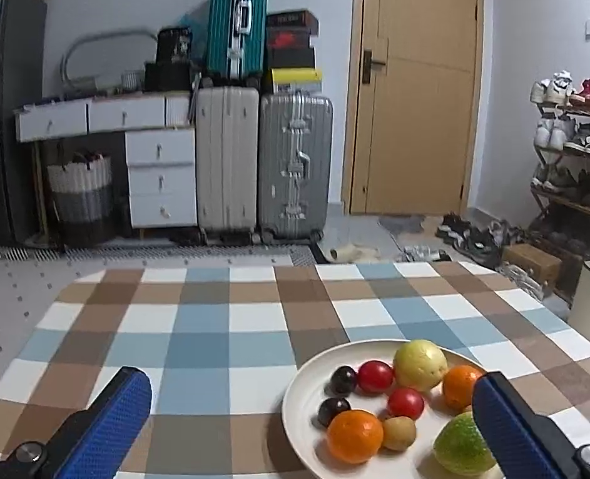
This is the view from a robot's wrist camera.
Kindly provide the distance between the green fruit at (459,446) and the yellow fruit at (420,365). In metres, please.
approximately 0.09 meters
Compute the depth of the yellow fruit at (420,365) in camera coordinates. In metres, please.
approximately 0.30 meters
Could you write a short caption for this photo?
A plate of colorful fruit sits on a checked tablecloth, with suitcases and a door in the background.
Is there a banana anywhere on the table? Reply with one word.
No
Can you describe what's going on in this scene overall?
A robot gripper with blue fingers is over a table covered in a brown, blue and white checked cloth, where a pale plate holds assorted round fruits. Behind the table are a white set of drawers, suitcases with boxes stacked on top, and a closed wooden door. Shoes fill a rack on the right and are also scattered on the floor.
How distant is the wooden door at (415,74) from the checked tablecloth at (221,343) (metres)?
approximately 2.37 meters
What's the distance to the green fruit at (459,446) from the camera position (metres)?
approximately 0.21 meters
